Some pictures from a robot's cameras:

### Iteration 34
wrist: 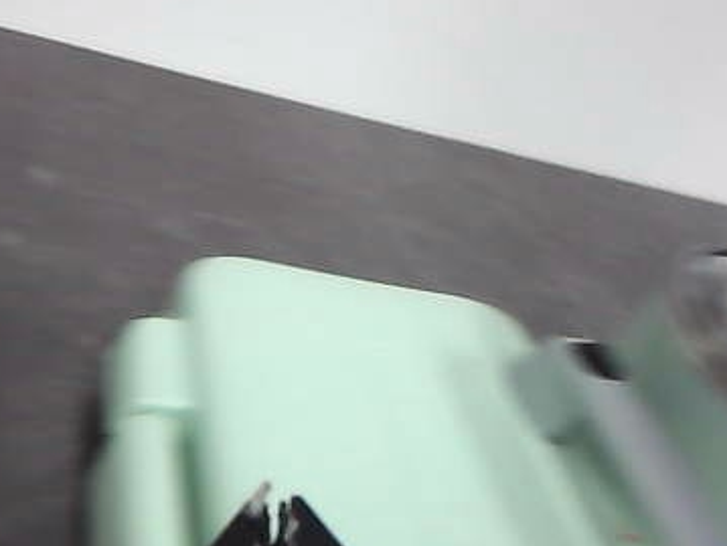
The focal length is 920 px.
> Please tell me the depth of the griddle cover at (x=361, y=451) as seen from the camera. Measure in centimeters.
Estimated at 31.5 cm.
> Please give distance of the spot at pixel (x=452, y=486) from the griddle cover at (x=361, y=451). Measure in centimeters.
About 3.4 cm.
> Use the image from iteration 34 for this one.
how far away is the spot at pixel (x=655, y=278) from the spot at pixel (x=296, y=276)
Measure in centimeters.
It's about 43.9 cm.

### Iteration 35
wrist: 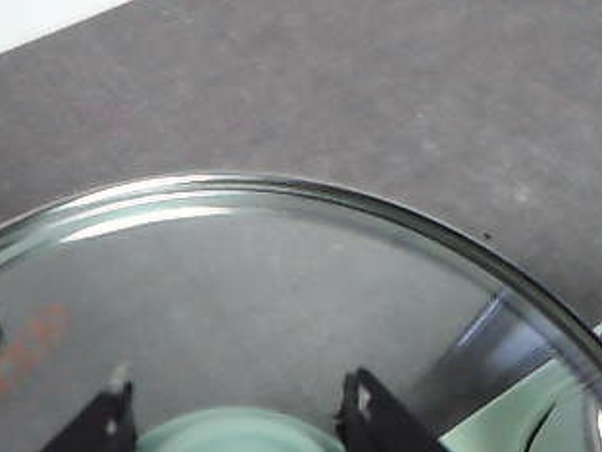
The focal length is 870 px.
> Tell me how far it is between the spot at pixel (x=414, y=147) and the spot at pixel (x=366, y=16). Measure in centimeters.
Just about 12.2 cm.
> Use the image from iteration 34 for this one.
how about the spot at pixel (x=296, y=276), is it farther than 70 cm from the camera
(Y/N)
N

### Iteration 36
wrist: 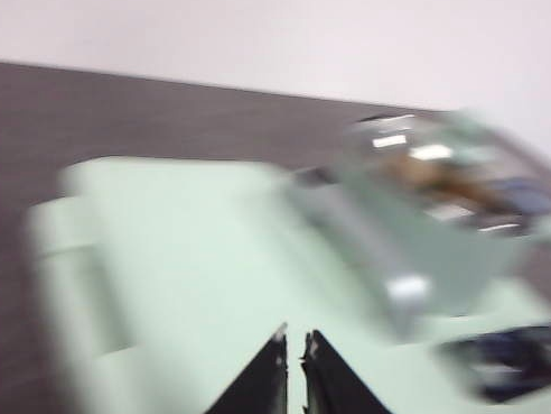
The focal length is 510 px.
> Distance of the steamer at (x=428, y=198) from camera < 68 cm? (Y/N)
Y
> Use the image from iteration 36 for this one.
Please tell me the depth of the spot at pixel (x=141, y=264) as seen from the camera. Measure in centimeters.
28.5 cm or so.
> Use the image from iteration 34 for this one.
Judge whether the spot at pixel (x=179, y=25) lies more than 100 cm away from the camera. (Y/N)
N
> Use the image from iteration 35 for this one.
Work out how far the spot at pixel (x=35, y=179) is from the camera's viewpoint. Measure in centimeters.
About 50.9 cm.
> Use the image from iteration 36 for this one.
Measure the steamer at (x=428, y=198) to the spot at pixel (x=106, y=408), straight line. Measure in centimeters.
It comes to 22.4 cm.
